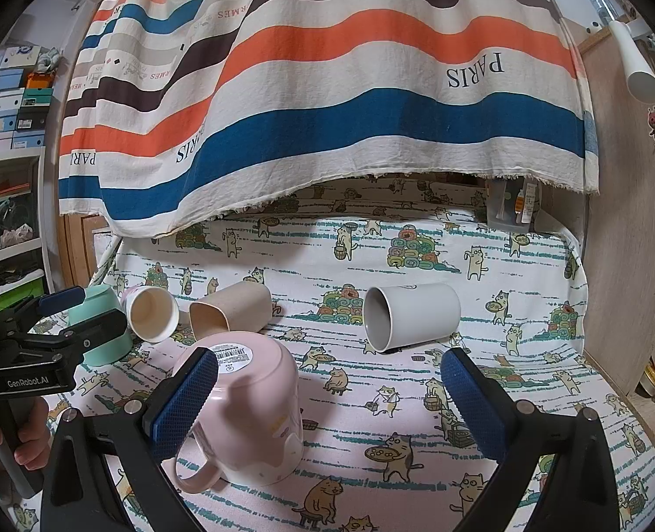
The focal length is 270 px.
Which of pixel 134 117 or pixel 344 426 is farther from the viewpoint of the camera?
pixel 134 117

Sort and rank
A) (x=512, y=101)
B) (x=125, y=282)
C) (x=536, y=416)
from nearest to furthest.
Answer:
(x=536, y=416)
(x=512, y=101)
(x=125, y=282)

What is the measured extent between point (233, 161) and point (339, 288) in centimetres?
24.1

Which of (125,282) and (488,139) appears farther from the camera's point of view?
(125,282)

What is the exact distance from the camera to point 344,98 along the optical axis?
31.3 centimetres

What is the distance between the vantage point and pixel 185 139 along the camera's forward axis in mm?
403

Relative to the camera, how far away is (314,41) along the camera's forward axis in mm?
287

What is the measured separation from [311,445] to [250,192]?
28.0 centimetres

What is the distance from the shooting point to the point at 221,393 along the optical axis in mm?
120

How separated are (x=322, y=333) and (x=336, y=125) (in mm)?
288

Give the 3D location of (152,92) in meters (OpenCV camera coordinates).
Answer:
(-0.408, -0.407, 0.428)

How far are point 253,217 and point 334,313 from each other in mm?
204

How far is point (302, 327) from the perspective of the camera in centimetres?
38.6

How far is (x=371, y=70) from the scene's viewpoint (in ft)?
0.88

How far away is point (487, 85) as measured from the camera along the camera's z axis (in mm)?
257

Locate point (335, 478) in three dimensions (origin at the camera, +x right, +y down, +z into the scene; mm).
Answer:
(5, 152, 148)

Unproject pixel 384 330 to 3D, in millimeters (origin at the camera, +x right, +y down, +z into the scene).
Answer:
(78, 87, 354)

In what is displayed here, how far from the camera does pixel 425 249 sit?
36.9cm

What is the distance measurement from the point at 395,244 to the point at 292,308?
18.9cm

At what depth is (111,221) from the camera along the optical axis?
428 mm

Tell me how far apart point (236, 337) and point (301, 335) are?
194 millimetres

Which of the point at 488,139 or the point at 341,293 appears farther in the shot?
the point at 341,293

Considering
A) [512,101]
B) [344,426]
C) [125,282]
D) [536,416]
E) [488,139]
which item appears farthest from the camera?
[125,282]
